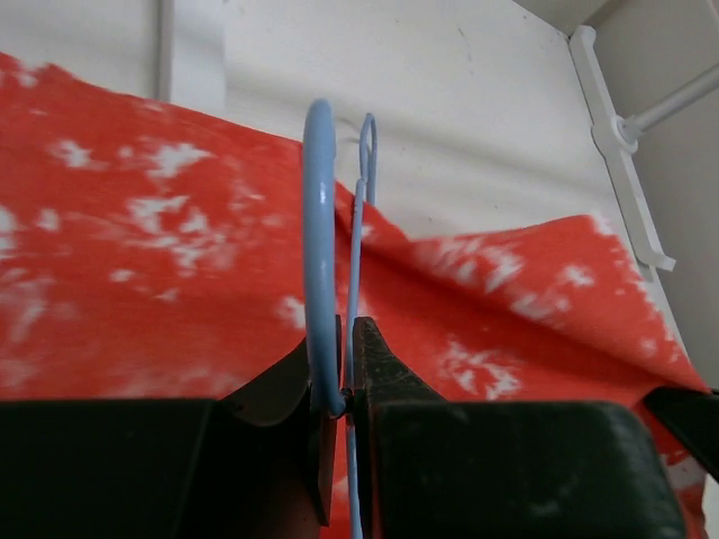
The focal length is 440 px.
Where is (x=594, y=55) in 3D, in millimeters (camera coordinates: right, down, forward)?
(325, -309, 609)

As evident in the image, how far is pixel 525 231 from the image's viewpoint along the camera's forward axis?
0.695ft

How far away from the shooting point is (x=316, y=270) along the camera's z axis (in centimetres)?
7.6

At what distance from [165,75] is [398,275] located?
0.16 meters

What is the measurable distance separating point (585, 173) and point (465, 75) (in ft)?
0.63

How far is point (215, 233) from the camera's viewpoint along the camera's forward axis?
0.19m

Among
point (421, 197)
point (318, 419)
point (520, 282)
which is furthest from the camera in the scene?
point (421, 197)

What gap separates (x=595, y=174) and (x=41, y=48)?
535 mm

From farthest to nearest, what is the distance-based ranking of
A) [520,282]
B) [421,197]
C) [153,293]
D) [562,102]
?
[562,102], [421,197], [520,282], [153,293]

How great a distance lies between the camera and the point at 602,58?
25.65 inches

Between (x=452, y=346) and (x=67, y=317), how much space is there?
162mm

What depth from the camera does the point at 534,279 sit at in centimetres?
20.1

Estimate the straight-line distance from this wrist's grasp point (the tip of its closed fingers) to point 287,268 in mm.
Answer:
62

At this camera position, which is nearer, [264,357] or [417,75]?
[264,357]

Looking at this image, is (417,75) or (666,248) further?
(666,248)

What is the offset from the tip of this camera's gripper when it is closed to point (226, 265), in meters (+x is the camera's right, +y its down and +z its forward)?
(-0.053, -0.021, 0.040)

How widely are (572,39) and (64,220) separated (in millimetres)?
687

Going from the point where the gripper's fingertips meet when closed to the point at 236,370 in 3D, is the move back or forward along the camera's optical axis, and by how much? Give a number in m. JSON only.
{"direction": "forward", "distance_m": 0.025}

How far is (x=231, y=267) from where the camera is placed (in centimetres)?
19.1

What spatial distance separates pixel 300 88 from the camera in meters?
0.30

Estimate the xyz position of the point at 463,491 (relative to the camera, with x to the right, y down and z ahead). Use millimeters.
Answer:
(7, 15, 30)

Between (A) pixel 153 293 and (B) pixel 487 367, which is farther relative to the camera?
(B) pixel 487 367

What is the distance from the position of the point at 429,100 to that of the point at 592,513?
0.39 m

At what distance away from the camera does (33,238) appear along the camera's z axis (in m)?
0.16

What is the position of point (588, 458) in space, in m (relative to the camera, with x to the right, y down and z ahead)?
(0.016, 0.013, 0.031)

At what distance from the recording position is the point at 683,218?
55.5 centimetres

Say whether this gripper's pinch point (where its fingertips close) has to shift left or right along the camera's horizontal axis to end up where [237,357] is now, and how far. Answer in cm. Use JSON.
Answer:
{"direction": "left", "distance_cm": 4.5}
